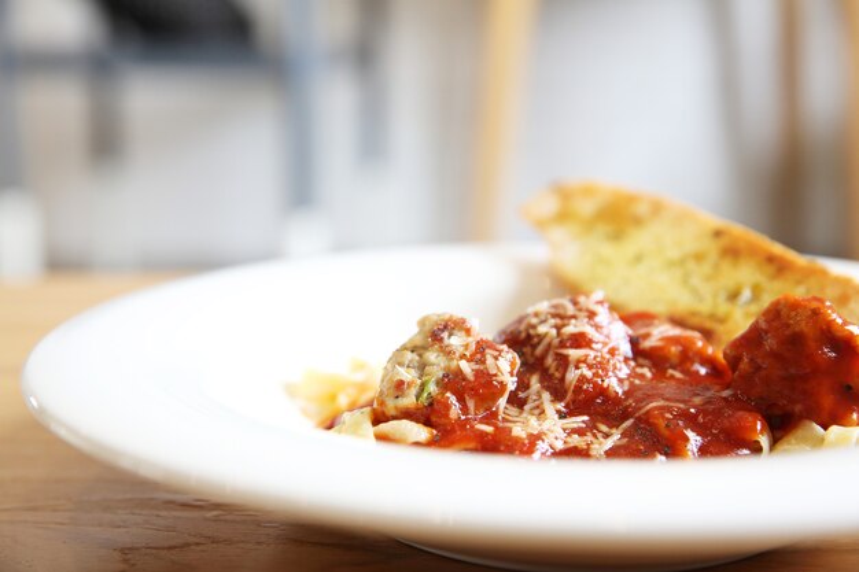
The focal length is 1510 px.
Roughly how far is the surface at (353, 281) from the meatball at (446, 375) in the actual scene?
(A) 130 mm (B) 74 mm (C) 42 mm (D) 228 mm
(A)
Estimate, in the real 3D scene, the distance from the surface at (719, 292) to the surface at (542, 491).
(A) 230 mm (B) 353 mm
(A)
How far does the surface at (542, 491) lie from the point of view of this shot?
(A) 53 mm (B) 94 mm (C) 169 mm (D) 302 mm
(D)
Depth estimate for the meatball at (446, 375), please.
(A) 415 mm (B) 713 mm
(A)
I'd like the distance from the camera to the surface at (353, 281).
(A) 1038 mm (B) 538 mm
(B)
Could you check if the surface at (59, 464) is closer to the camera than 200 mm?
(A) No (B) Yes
(A)
